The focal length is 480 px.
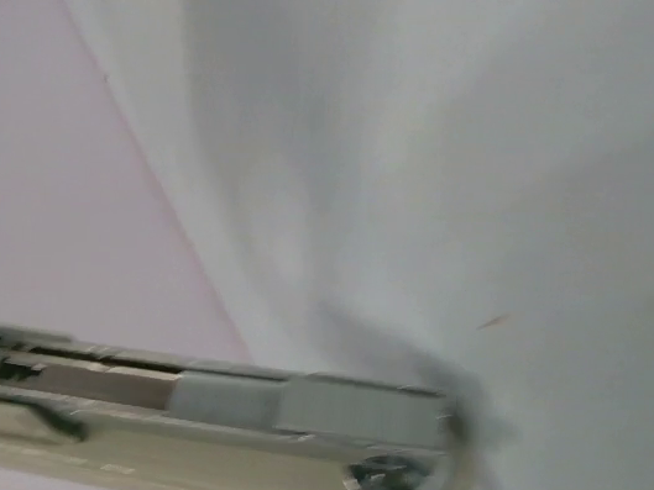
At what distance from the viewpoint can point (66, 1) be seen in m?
0.448

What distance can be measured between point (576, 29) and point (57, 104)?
50.7 centimetres

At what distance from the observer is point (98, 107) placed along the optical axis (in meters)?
0.485

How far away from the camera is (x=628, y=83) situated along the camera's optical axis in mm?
83

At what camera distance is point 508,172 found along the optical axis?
0.115 meters

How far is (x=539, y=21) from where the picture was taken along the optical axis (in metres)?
0.093

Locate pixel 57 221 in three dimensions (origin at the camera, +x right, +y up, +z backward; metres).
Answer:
(-0.285, 0.025, -0.510)

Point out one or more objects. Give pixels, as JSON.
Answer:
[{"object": "staples", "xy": [304, 401]}]

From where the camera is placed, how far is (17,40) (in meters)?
0.450

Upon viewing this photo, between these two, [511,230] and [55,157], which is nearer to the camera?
[511,230]

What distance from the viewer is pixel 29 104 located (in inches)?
18.51

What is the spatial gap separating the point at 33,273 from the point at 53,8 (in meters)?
0.265

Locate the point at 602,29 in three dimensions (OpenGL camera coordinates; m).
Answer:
(0.048, 0.037, -0.083)

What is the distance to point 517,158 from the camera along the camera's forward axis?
111 millimetres

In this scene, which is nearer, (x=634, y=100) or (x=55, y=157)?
(x=634, y=100)

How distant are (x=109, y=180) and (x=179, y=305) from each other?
0.155 meters
